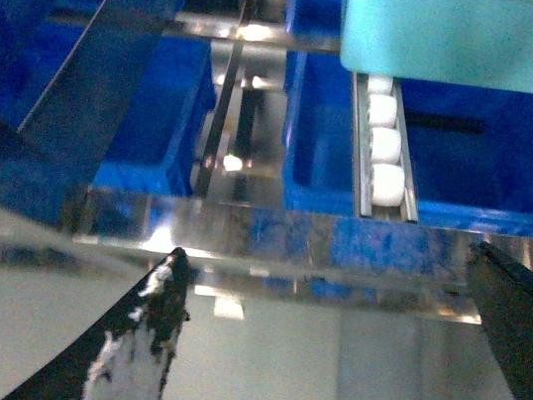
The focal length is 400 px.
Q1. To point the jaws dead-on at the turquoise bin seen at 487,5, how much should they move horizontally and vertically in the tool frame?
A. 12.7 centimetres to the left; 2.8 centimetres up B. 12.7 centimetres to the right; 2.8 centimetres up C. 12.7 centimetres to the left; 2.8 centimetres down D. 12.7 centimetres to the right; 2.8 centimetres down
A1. B

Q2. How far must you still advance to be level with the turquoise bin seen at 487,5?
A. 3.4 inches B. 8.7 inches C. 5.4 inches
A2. B

